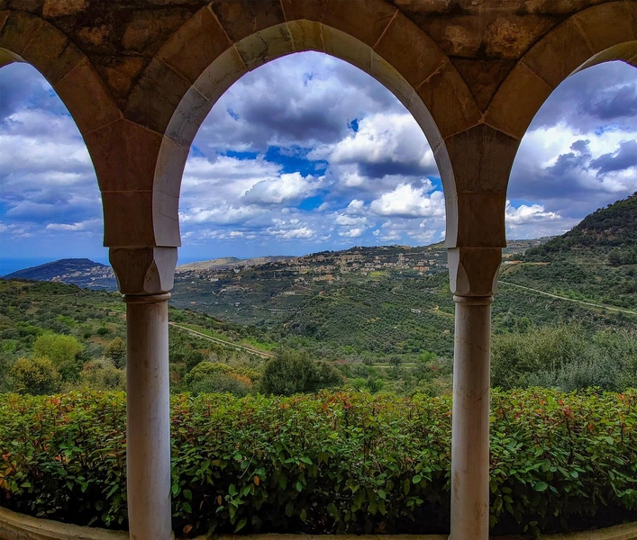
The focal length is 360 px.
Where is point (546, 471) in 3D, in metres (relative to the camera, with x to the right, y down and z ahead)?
(1.56, 1.38, 2.46)

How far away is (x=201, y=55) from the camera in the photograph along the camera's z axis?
6.98ft

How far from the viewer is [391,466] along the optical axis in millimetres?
2514

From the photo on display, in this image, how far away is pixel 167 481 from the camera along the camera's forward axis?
2.34 m

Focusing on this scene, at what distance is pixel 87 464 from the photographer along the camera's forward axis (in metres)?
2.67

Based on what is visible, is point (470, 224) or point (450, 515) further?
point (450, 515)

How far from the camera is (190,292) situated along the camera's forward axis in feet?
31.9

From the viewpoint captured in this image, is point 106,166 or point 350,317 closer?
point 106,166

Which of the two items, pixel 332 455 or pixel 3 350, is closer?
pixel 332 455

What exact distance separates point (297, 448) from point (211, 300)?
813 cm

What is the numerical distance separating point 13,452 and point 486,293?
3521 mm

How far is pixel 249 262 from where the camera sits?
43.3 feet

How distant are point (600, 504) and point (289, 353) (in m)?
4.66

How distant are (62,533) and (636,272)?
10647 mm

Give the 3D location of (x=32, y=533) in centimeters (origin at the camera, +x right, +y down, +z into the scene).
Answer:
(-198, 183, 249)

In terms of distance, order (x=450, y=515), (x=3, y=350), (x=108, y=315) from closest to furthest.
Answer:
(x=450, y=515), (x=3, y=350), (x=108, y=315)

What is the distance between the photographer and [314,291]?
11.9 meters

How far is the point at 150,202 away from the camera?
84.7 inches

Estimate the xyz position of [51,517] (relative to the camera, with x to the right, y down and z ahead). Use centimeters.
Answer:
(-192, 179, 259)

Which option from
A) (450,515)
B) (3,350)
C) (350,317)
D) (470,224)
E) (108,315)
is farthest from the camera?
(350,317)

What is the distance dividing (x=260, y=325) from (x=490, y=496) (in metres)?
8.29

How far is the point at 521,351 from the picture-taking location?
697 centimetres

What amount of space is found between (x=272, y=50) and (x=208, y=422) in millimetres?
2786
